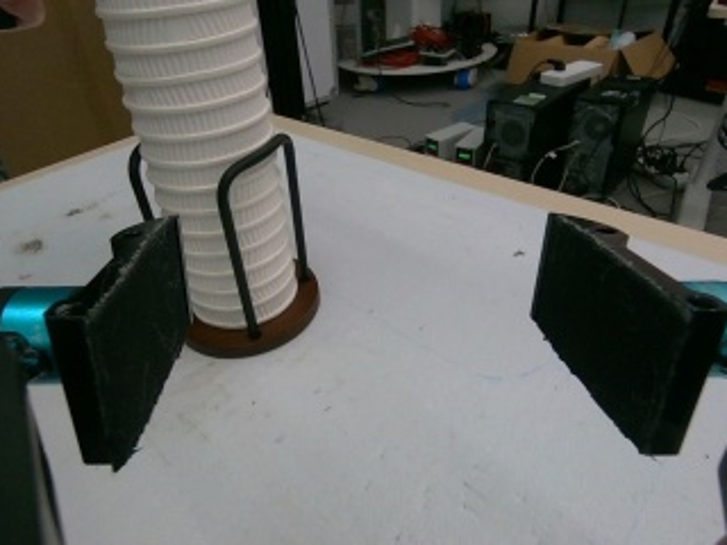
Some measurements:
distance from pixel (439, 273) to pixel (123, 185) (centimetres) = 39
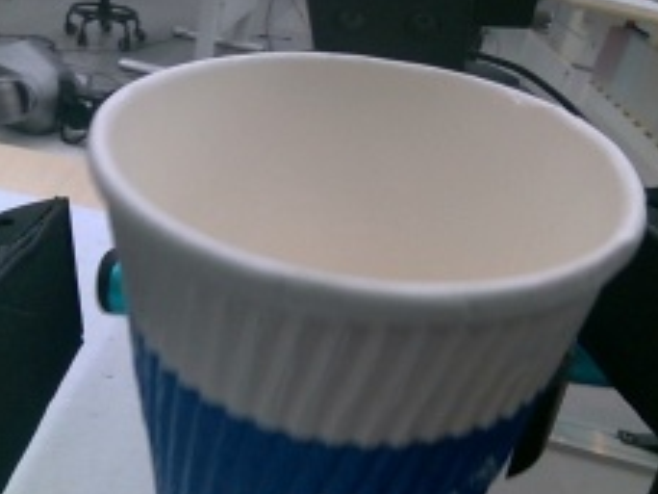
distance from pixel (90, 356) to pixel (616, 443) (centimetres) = 130
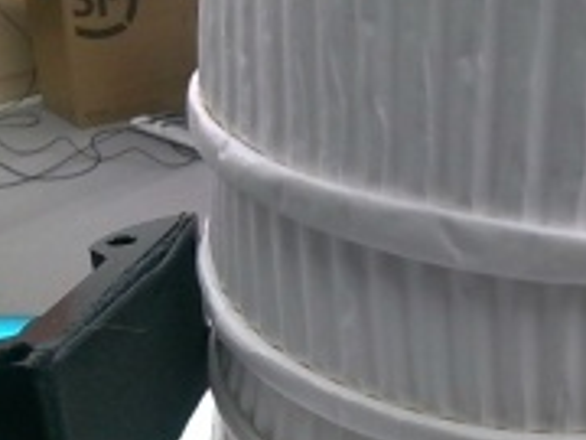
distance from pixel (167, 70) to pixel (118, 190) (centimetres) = 68
